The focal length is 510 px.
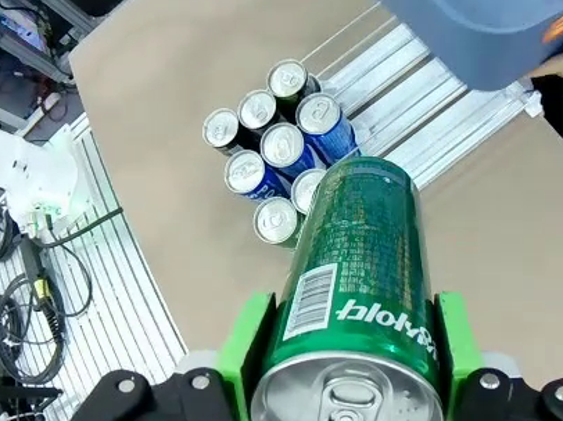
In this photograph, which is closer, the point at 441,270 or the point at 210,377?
the point at 210,377

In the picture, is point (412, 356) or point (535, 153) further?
point (535, 153)

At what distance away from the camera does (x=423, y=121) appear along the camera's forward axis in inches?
26.35

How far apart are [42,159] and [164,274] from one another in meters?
0.411

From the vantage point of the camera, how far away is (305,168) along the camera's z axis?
612mm

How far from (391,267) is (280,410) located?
0.155 ft

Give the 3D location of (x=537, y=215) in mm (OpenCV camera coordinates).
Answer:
(314, 9, 569)

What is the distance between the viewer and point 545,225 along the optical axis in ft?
1.841

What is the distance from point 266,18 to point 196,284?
473 mm

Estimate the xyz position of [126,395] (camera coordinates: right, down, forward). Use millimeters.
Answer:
(-34, 40, 101)

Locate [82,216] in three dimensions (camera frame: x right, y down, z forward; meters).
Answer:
(-0.428, 0.017, 1.032)

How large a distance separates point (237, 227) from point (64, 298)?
1.525 feet

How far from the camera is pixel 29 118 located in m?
2.238

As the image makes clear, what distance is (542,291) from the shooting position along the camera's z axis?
21.56 inches

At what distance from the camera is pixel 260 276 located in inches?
29.62

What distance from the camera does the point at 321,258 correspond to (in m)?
0.140

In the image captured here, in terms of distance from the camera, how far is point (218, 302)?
0.776 meters

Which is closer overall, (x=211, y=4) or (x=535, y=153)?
(x=535, y=153)

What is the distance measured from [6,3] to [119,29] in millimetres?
1211

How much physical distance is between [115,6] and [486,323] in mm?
2158

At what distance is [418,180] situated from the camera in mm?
657

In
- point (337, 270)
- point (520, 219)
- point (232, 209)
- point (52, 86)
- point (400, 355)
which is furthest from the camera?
point (52, 86)

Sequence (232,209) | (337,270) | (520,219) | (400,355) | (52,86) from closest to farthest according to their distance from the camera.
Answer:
(400,355) → (337,270) → (520,219) → (232,209) → (52,86)
